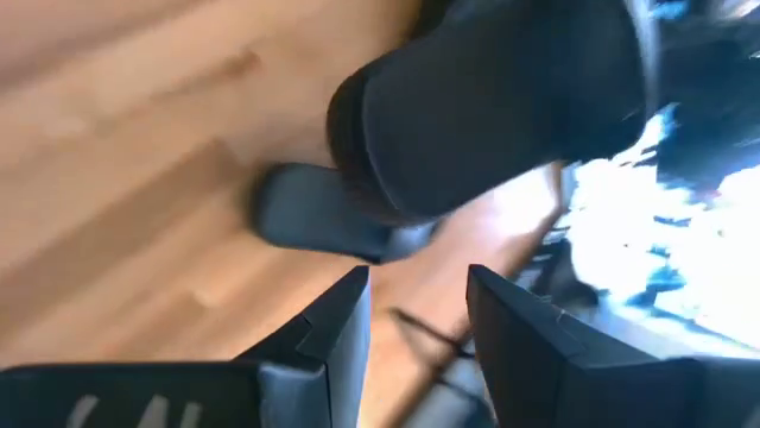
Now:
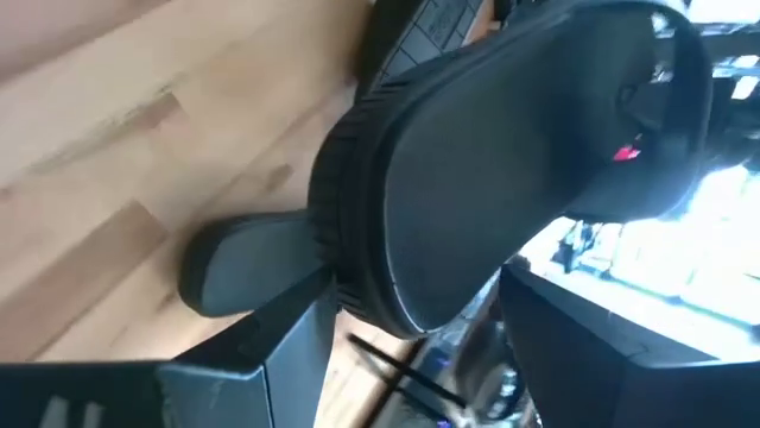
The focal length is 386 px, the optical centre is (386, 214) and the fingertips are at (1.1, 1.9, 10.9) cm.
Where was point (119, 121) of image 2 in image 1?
[213, 70]
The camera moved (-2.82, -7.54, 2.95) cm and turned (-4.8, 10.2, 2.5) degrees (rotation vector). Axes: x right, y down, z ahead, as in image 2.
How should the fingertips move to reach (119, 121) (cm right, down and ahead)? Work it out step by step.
Same point in image 1: (213, 70)
Lens distortion: small
Without the rotation = (213, 70) rotated by (4.8, -10.2, -2.5) degrees = (105, 24)
Disparity in y = 24 - 121 = -97 px
Pixels from centre = 24 - 214 = -190 px
Depth = (focal length × move down - pixels from centre × move ahead) / disparity = (386 × (-7.54) - (-190) × 2.95) / (-97) = (-2910.44 - (-560.5)) / (-97) = -2349.94 / (-97) = 24.2 cm
Right of the camera ≈ -17.0 cm
Down from the camera ≈ -5.9 cm
Offset = (right, down, depth) - fingertips = (-17.0, -5.9, 24.2) - (1.1, 1.9, 10.9) = (-18.1, -7.8, 13.3) cm
Is that point where the fingertips would close? no
